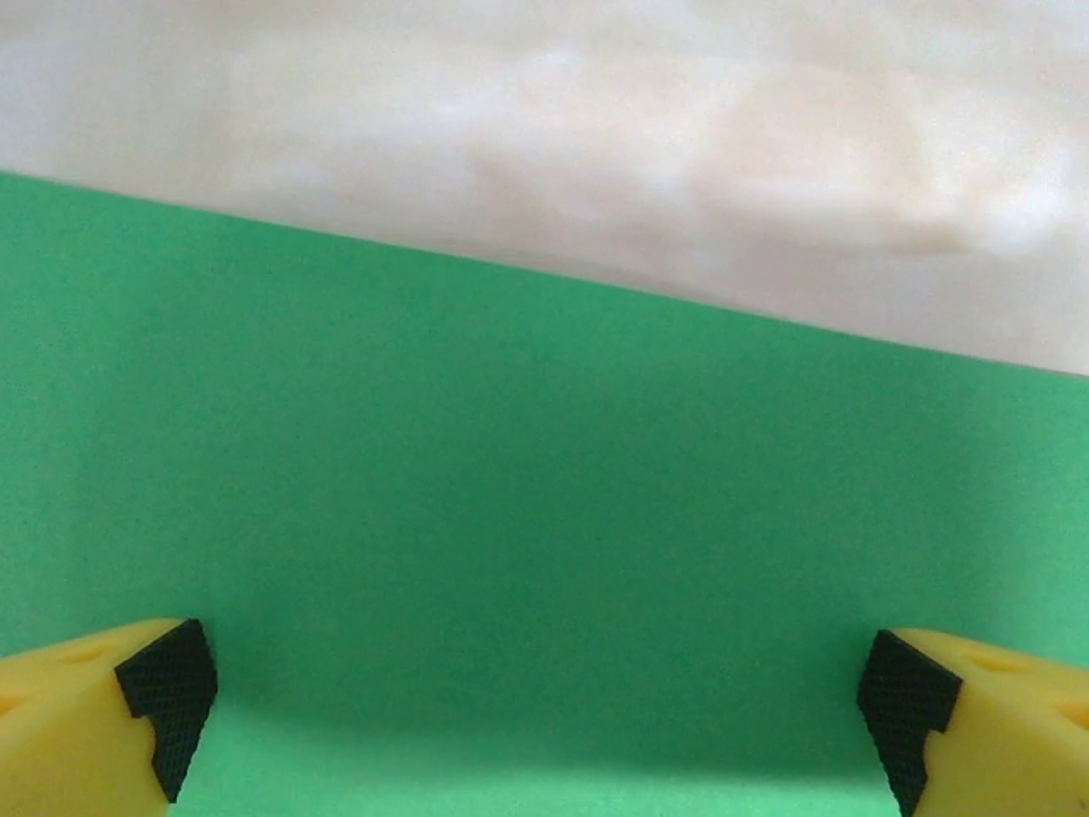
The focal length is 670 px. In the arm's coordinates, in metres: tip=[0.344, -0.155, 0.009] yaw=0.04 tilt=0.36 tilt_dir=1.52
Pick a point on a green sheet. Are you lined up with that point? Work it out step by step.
Green sheet: pixel (523, 543)
Going straight down, the gripper lands at: (539, 658)
Gap right in the image ≈ -0.002 m
Gap up in the image ≈ 0.017 m
Image right, in the arm's axes = (cos(yaw), sin(yaw)) = (cos(0.04), sin(0.04)) = (0.999, 0.040)
Image up, in the arm's axes = (-sin(yaw), cos(yaw)) = (-0.040, 0.999)
Move = gap right * image right + gap up * image up = -0.002 * (0.999, 0.040) + 0.017 * (-0.040, 0.999) = (-0.003, 0.017) m
Target = tip + move = (0.344, -0.155) + (-0.003, 0.017) = (0.341, -0.138) m
Distance to move = sqrt((-0.003)^2 + 0.017^2) = 0.017 m
Lined up (within 0.02 m)? 0.017 < 0.02, so yes
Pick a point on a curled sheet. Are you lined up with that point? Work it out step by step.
Curled sheet: pixel (853, 165)
Going straight down, the gripper lands at: (539, 658)
Gap right in the image ≈ 0.040 m
Gap up in the image ≈ 0.066 m
Image right, in the arm's axes = (cos(yaw), sin(yaw)) = (cos(0.04), sin(0.04)) = (0.999, 0.040)
Image up, in the arm's axes = (-sin(yaw), cos(yaw)) = (-0.040, 0.999)
Move = gap right * image right + gap up * image up = 0.040 * (0.999, 0.040) + 0.066 * (-0.040, 0.999) = (0.037, 0.068) m
Target = tip + move = (0.344, -0.155) + (0.037, 0.068) = (0.381, -0.087) m
Distance to move = sqrt(0.037^2 + 0.068^2) = 0.077 m
Lined up (within 0.02 m)? 0.077 >= 0.02, so no
